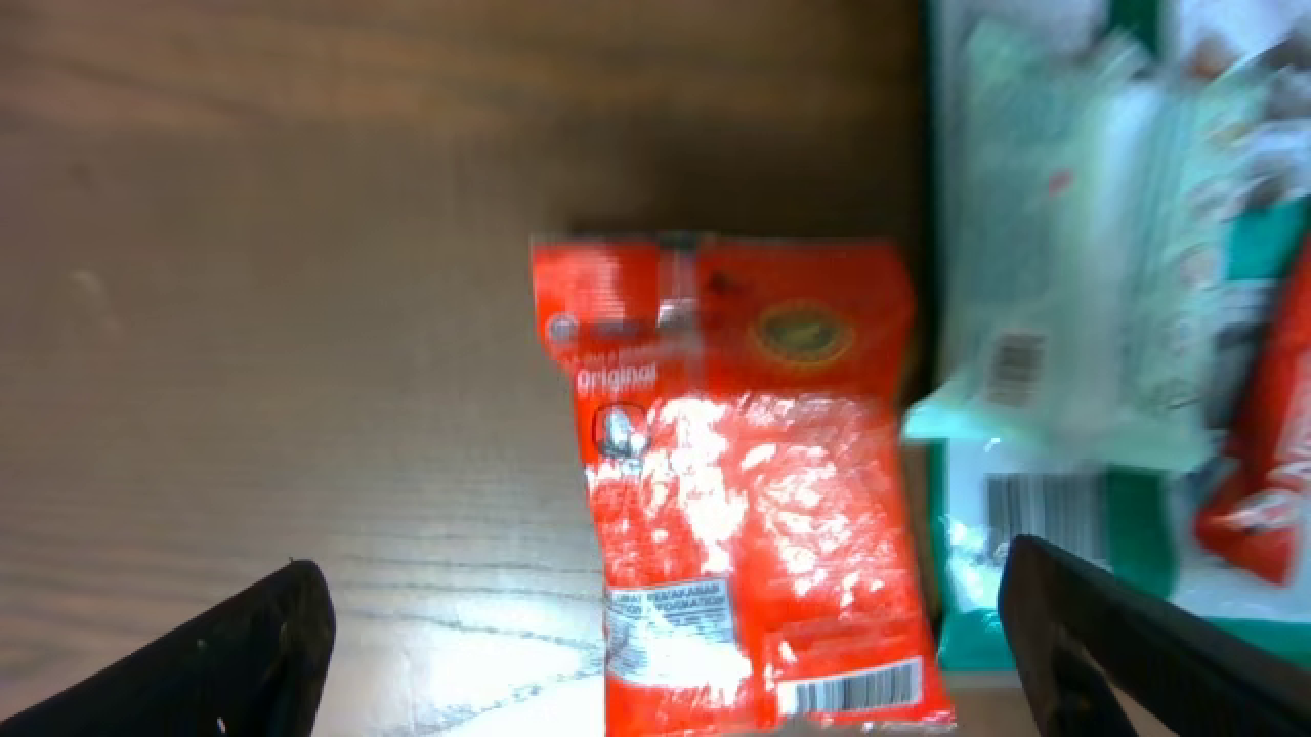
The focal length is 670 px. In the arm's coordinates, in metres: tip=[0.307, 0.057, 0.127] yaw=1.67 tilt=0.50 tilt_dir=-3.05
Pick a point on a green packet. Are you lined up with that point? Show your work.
Green packet: at (1113, 512)
Going straight down, the gripper lands at: (648, 509)
Offset right in the picture ≈ 0.150 m
Offset up in the picture ≈ -0.003 m
Picture right, in the arm's axes = (cos(yaw), sin(yaw)) = (cos(1.67), sin(1.67)) = (-0.099, 0.995)
Picture up, in the arm's axes = (-sin(yaw), cos(yaw)) = (-0.995, -0.099)
Move = offset right * picture right + offset up * picture up = 0.150 * (-0.099, 0.995) + (-0.003) * (-0.995, -0.099) = (-0.012, 0.150) m
Goal = tip + move = (0.307, 0.057) + (-0.012, 0.150) = (0.295, 0.207) m
Distance to move = sqrt((-0.012)^2 + 0.150^2) = 0.150 m
Lined up (within 0.02 m)? 0.150 >= 0.02, so no
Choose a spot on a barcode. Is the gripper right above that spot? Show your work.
Barcode: at (885, 686)
Going straight down, the gripper lands at: (648, 509)
Offset right in the picture ≈ 0.072 m
Offset up in the picture ≈ -0.053 m
Picture right, in the arm's axes = (cos(yaw), sin(yaw)) = (cos(1.67), sin(1.67)) = (-0.099, 0.995)
Picture up, in the arm's axes = (-sin(yaw), cos(yaw)) = (-0.995, -0.099)
Move = offset right * picture right + offset up * picture up = 0.072 * (-0.099, 0.995) + (-0.053) * (-0.995, -0.099) = (0.046, 0.077) m
Goal = tip + move = (0.307, 0.057) + (0.046, 0.077) = (0.353, 0.134) m
Distance to move = sqrt(0.046^2 + 0.077^2) = 0.090 m
Lined up (within 0.02 m)? 0.090 >= 0.02, so no
